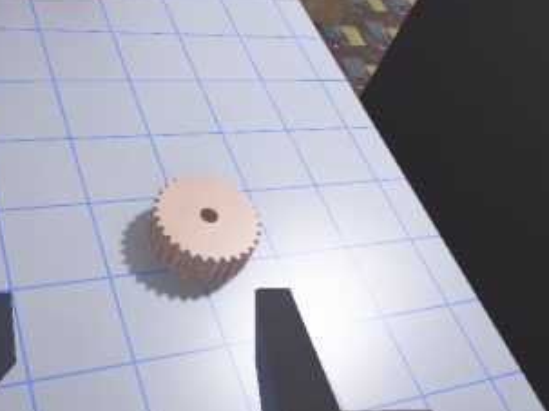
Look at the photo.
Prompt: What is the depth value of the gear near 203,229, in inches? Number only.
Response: 11.5

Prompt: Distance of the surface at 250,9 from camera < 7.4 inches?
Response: no

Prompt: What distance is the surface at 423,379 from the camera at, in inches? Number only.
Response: 12.0

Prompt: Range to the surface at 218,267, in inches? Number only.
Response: 11.4

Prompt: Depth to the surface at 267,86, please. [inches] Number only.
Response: 15.8

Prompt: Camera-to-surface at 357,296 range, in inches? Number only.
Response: 12.7

